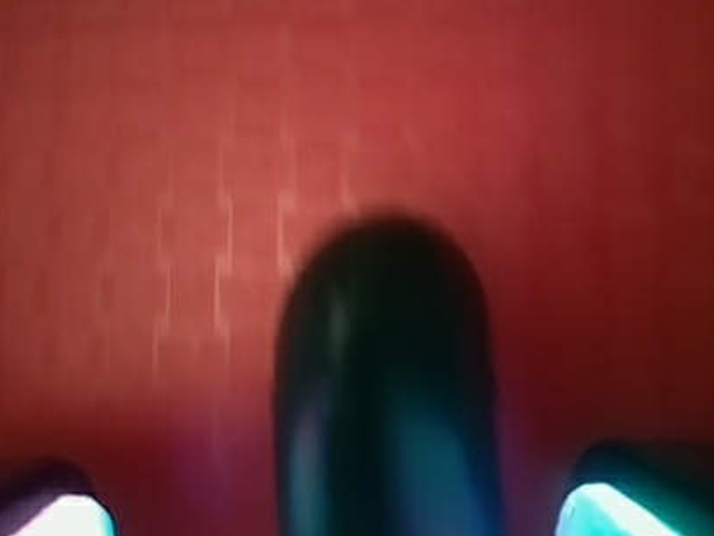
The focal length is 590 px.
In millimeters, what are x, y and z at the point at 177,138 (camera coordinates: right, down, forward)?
(-26, -19, 85)

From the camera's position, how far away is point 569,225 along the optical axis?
0.084 metres

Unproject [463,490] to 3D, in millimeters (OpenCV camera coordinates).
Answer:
(11, 24, 62)

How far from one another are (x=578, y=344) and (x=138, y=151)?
6.9 centimetres

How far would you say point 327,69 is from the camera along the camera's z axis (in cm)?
8.5

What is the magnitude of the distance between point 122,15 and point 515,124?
0.199 feet

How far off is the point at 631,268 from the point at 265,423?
2.20 inches

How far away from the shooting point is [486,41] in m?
0.085

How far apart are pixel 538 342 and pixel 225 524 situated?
52 millimetres

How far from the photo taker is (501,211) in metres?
0.084

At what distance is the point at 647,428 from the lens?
82 mm

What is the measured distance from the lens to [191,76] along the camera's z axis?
0.280 ft

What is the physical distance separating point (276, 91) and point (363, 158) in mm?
16

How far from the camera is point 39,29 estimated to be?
0.282 feet

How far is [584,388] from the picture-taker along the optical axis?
82mm

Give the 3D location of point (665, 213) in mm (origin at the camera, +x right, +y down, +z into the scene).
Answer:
(43, -8, 84)

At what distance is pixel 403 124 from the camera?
3.34 inches
